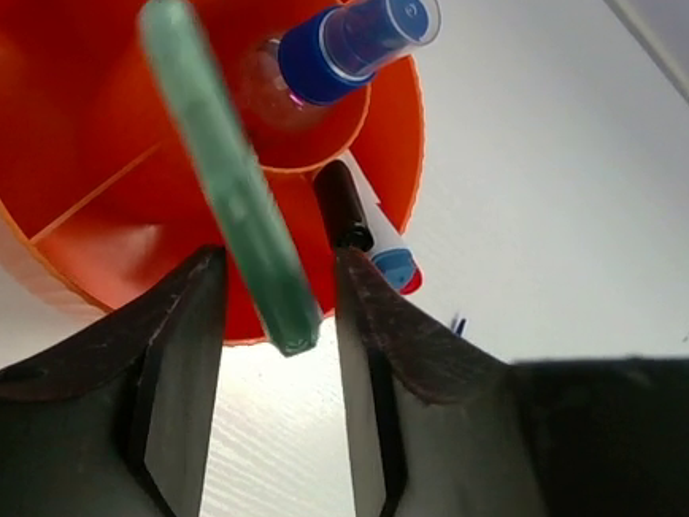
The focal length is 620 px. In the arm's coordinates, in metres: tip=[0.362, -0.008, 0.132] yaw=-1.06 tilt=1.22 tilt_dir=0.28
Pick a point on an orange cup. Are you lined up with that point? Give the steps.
Orange cup: pixel (29, 102)
Going straight down, the gripper lands at: (130, 296)
Error right in the picture ≈ -0.046 m
Error up in the picture ≈ 0.071 m
Picture right, in the arm's axes = (cos(yaw), sin(yaw)) = (cos(-1.06), sin(-1.06)) = (0.489, -0.872)
Picture up, in the arm's axes = (-sin(yaw), cos(yaw)) = (0.872, 0.489)
Move = error right · picture right + error up · picture up = -0.046 · (0.489, -0.872) + 0.071 · (0.872, 0.489) = (0.039, 0.075) m
New position = tip + move = (0.362, -0.008) + (0.039, 0.075) = (0.401, 0.067) m
Length of the move = √(0.039² + 0.075²) = 0.085 m
Lined up (within 0.02 m)? 0.085 ≥ 0.02, so no
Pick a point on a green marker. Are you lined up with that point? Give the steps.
Green marker: pixel (207, 126)
Going straight down, the gripper lands at: (130, 296)
Error right in the picture ≈ -0.030 m, after correcting for the viewing angle (in raw pixels, the point is right of the landing spot)
Error up in the picture ≈ 0.020 m
Picture right, in the arm's axes = (cos(yaw), sin(yaw)) = (cos(-1.06), sin(-1.06)) = (0.489, -0.872)
Picture up, in the arm's axes = (-sin(yaw), cos(yaw)) = (0.872, 0.489)
Move = error right · picture right + error up · picture up = -0.030 · (0.489, -0.872) + 0.020 · (0.872, 0.489) = (0.003, 0.036) m
New position = tip + move = (0.362, -0.008) + (0.003, 0.036) = (0.365, 0.028) m
Length of the move = √(0.003² + 0.036²) = 0.036 m
Lined up (within 0.02 m)? 0.036 ≥ 0.02, so no
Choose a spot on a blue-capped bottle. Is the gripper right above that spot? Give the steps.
Blue-capped bottle: pixel (346, 46)
Going straight down, the gripper lands at: (130, 296)
Error right in the picture ≈ 0.006 m
Error up in the picture ≈ 0.048 m
Picture right, in the arm's axes = (cos(yaw), sin(yaw)) = (cos(-1.06), sin(-1.06)) = (0.489, -0.872)
Picture up, in the arm's axes = (-sin(yaw), cos(yaw)) = (0.872, 0.489)
Move = error right · picture right + error up · picture up = 0.006 · (0.489, -0.872) + 0.048 · (0.872, 0.489) = (0.045, 0.018) m
New position = tip + move = (0.362, -0.008) + (0.045, 0.018) = (0.407, 0.010) m
Length of the move = √(0.045² + 0.018²) = 0.048 m
Lined up (within 0.02 m)? 0.048 ≥ 0.02, so no
